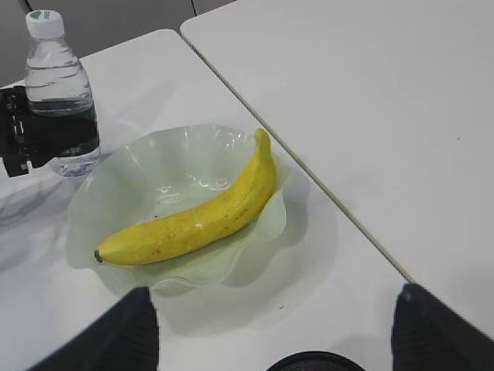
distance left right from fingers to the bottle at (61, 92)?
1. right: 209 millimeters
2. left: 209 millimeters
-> 2. left: 209 millimeters
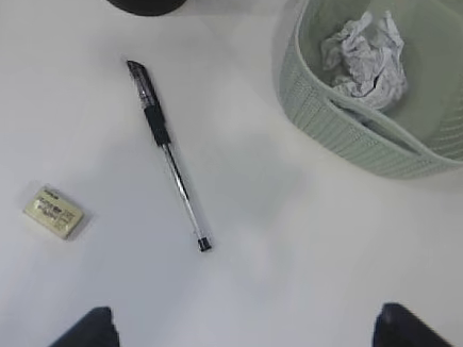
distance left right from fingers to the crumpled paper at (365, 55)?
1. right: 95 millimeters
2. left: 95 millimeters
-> 1. right: 95 millimeters
